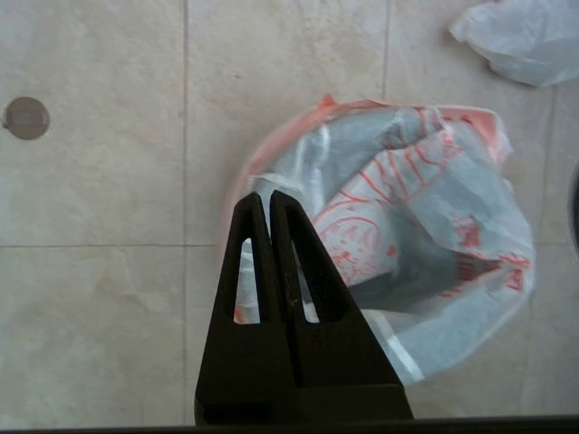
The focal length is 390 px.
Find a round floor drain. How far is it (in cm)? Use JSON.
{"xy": [25, 118], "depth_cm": 55.9}
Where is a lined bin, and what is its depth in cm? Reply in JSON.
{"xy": [379, 290], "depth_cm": 43.4}
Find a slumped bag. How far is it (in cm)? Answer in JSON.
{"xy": [541, 35], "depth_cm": 55.2}
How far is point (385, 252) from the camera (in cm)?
41.1
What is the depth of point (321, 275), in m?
0.105
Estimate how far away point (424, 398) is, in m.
0.695
